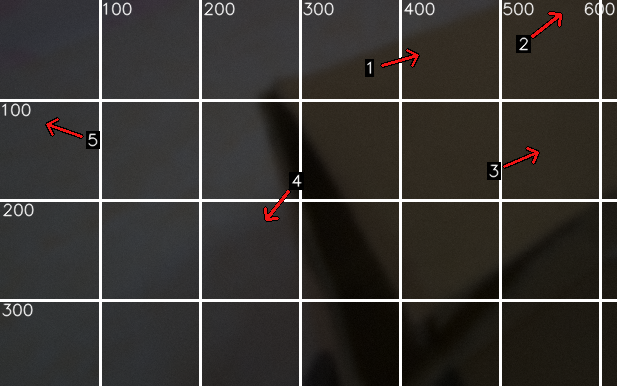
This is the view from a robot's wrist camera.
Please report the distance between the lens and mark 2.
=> 8.3 centimetres.
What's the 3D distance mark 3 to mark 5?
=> 38.1 centimetres.
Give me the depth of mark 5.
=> 36.2 centimetres.
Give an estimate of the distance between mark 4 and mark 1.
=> 19.7 centimetres.
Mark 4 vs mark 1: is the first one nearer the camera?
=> Nope.
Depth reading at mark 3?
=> 6.5 centimetres.
